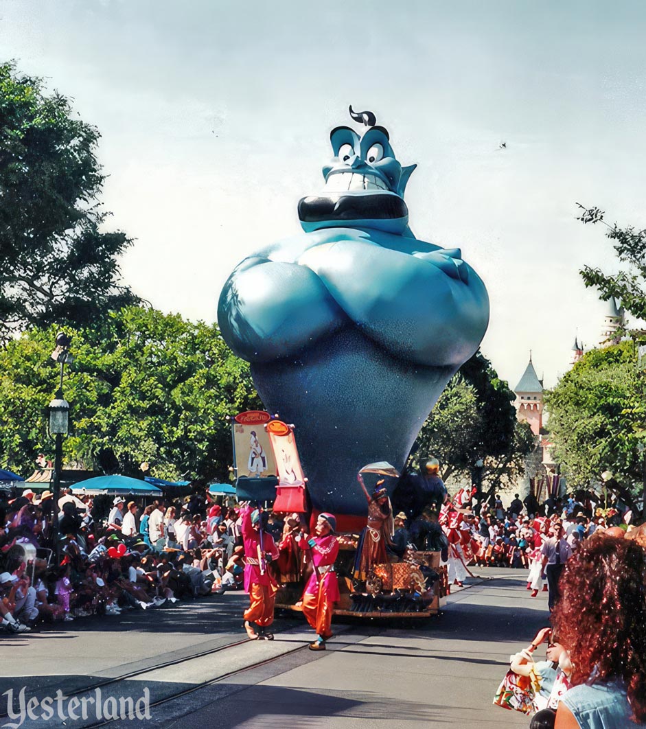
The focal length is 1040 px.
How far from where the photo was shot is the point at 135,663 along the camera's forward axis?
9.60 meters

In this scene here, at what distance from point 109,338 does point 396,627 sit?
1087 inches

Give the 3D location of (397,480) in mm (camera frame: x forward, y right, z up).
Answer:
(15164, 1091, -1687)

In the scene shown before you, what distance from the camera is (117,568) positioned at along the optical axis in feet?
48.3

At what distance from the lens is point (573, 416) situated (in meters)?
47.0

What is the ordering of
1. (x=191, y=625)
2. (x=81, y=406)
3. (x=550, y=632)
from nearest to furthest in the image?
(x=550, y=632) → (x=191, y=625) → (x=81, y=406)

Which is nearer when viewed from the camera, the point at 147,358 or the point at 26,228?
the point at 26,228

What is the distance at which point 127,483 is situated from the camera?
2558 centimetres

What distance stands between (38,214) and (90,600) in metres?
5.30

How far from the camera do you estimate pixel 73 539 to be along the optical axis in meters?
14.4

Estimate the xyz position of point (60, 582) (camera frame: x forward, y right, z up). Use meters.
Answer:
(13.40, -3.38, -2.81)

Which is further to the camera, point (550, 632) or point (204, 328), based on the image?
point (204, 328)

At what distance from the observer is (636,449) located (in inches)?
1631

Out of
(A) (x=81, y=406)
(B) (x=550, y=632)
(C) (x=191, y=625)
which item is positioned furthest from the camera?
(A) (x=81, y=406)

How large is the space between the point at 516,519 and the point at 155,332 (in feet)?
54.1

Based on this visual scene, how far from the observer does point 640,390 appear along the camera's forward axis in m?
24.8

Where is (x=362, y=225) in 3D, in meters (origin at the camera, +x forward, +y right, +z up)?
(14.91, 0.56, 1.99)

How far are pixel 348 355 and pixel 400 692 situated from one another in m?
5.91

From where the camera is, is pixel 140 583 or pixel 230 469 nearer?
pixel 140 583

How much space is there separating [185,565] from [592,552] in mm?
15243

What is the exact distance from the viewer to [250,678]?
9133 mm

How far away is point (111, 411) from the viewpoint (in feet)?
135

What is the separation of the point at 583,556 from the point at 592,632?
255 mm
